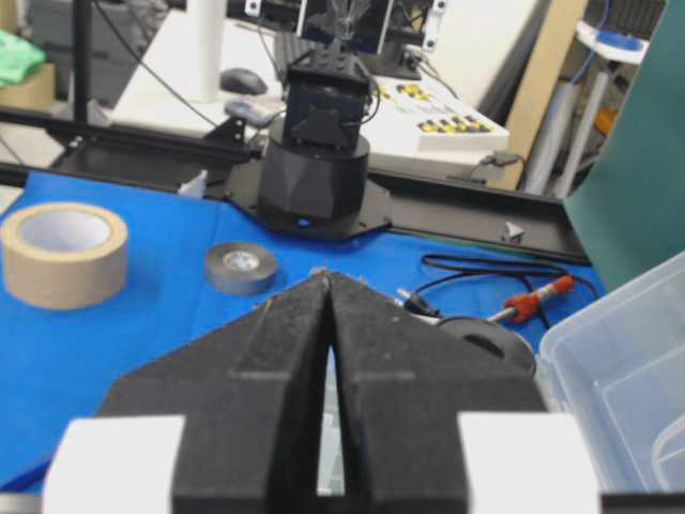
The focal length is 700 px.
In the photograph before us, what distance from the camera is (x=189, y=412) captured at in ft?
0.267

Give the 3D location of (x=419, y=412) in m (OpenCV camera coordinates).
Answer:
(0.009, 0.017, 0.081)

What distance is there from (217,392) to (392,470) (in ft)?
0.080

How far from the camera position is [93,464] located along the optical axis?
0.078 m

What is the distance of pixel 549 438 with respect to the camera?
0.077 metres

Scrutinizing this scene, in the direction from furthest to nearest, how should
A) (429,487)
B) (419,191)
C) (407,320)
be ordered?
(419,191)
(407,320)
(429,487)

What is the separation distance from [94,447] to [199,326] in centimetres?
54.6

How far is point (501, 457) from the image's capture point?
7.7cm

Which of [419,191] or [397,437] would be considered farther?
[419,191]

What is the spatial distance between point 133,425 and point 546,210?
0.863m

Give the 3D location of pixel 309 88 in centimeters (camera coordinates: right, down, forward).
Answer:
(-2.8, -18.0, 70.0)

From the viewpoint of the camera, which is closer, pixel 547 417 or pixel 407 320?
pixel 547 417

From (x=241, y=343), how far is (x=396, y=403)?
3.2 centimetres

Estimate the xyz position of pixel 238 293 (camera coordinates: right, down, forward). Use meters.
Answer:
(-0.095, 0.026, 0.661)

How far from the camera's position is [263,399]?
8.6 centimetres

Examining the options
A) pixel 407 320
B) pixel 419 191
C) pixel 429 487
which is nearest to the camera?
pixel 429 487

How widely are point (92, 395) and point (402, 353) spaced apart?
47.9cm

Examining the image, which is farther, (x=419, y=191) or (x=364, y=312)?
(x=419, y=191)

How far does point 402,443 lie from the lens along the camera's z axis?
0.078 m

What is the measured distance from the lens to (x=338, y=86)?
699 millimetres

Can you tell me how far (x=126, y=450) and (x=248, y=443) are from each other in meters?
0.014

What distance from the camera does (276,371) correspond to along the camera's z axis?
94 millimetres

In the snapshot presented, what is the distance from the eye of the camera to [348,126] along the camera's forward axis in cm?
72.3
